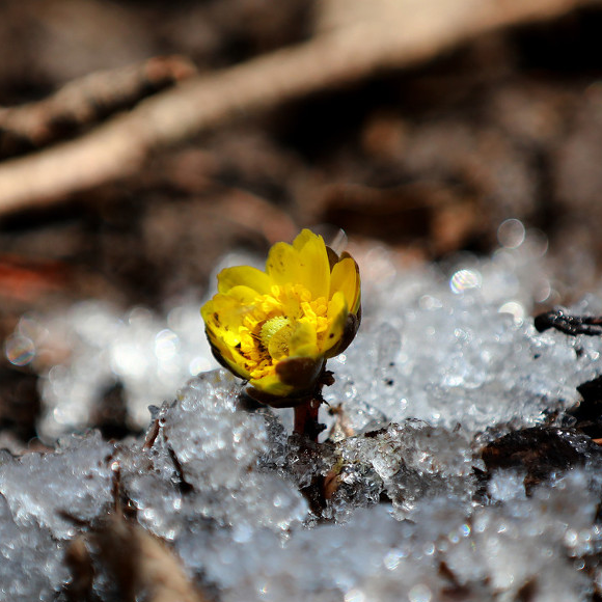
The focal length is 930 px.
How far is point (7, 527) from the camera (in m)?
0.14
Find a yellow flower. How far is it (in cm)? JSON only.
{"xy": [285, 317], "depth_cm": 14.7}
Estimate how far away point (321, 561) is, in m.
0.14
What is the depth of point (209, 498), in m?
0.14
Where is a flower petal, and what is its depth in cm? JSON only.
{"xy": [221, 339], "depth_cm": 14.0}
